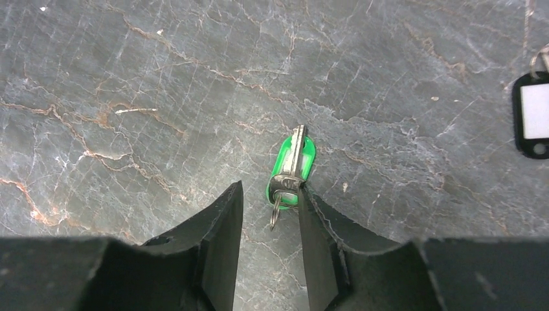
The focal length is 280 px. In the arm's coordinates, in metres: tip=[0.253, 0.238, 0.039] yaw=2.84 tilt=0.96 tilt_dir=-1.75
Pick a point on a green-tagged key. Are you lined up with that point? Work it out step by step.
Green-tagged key: pixel (296, 158)
Where the gripper would land if it went straight down: (277, 186)
Offset right in the image ≈ 0.011 m
Offset up in the image ≈ 0.017 m
Image right, in the arm's axes = (cos(yaw), sin(yaw)) = (cos(2.84), sin(2.84)) = (-0.955, 0.297)
Image up, in the arm's axes = (-sin(yaw), cos(yaw)) = (-0.297, -0.955)
Move = offset right × image right + offset up × image up = 0.011 × (-0.955, 0.297) + 0.017 × (-0.297, -0.955) = (-0.016, -0.013) m
New position = tip + move = (0.253, 0.238) + (-0.016, -0.013) = (0.237, 0.225) m
Distance to move = √((-0.016)² + (-0.013)²) = 0.021 m
Lined up (within 0.02 m)? 0.021 ≥ 0.02, so no
